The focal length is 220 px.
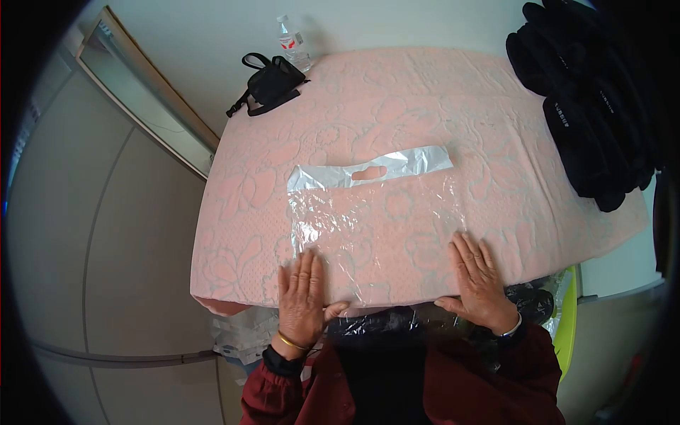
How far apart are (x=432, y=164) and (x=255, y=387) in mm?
499

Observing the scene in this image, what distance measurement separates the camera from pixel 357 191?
1.270 ft

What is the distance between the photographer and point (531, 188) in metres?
0.322

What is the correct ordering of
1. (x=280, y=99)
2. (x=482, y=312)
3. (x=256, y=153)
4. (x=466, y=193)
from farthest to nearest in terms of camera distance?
(x=280, y=99)
(x=256, y=153)
(x=466, y=193)
(x=482, y=312)

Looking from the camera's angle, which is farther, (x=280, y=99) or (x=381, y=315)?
(x=280, y=99)

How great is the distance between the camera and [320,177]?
38.4 cm

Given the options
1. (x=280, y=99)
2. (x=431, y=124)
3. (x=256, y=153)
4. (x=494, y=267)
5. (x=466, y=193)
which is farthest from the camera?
(x=280, y=99)

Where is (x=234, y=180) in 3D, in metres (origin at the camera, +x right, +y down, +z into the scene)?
(-0.254, -0.101, 0.478)

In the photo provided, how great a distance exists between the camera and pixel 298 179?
0.385 m

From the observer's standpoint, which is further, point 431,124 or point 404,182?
point 431,124

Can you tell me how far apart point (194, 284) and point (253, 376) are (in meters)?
0.253

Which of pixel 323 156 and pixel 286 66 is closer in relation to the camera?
pixel 323 156

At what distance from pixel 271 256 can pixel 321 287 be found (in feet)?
0.380

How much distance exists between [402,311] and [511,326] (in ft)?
0.643

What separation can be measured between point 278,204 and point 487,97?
2.028 feet

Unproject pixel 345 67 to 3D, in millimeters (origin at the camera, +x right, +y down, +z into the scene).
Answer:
(21, -485, 557)

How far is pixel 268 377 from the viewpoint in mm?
278

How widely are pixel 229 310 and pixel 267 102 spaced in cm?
61.3

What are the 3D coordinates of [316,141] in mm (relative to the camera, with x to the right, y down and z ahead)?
(-51, -183, 466)

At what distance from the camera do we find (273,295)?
36.6cm

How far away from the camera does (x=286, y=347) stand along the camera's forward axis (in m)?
0.297

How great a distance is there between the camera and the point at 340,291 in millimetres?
348

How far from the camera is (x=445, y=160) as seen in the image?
348 mm
